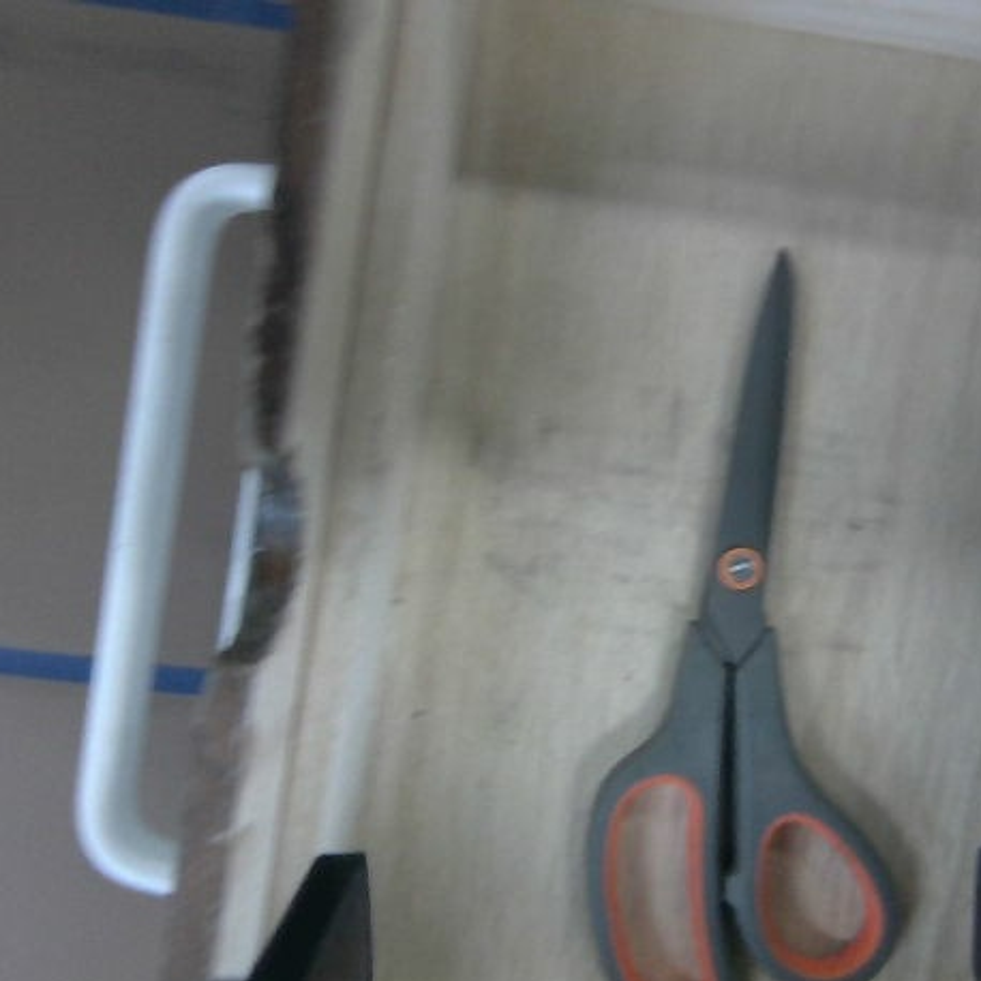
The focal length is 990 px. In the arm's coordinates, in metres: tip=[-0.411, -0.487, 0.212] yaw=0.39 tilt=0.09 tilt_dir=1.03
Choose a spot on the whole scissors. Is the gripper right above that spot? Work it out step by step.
Whole scissors: pixel (718, 776)
Spot straight below the gripper: (609, 717)
Offset right in the picture ≈ 0.026 m
Offset up in the picture ≈ -0.013 m
Picture right, in the arm's axes = (cos(yaw), sin(yaw)) = (cos(0.39), sin(0.39)) = (0.925, 0.380)
Picture up, in the arm's axes = (-sin(yaw), cos(yaw)) = (-0.380, 0.925)
Move = offset right × picture right + offset up × picture up = 0.026 × (0.925, 0.380) + (-0.013) × (-0.380, 0.925) = (0.029, -0.002) m
Target = tip + move = (-0.411, -0.487) + (0.029, -0.002) = (-0.382, -0.489) m
Length of the move = √(0.029² + (-0.002)²) = 0.029 m
Lined up (within 0.02 m)? 0.029 ≥ 0.02, so no
